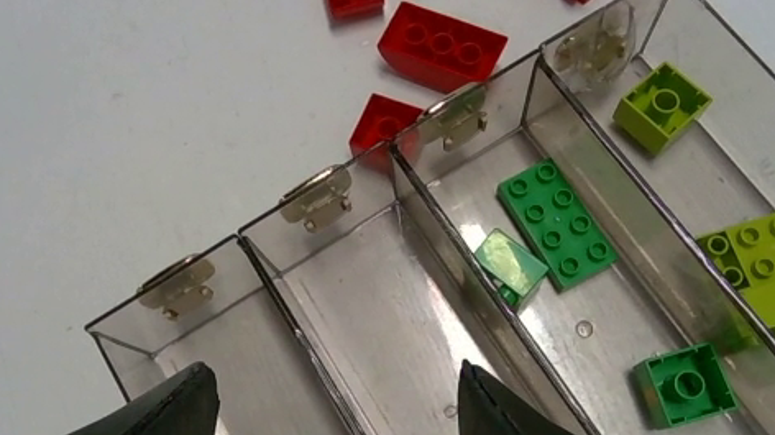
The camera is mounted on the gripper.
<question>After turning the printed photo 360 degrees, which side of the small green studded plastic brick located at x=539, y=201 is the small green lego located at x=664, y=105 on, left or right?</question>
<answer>Right.</answer>
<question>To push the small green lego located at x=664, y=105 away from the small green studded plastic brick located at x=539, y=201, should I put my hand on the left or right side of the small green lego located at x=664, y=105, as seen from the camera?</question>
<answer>Left.</answer>
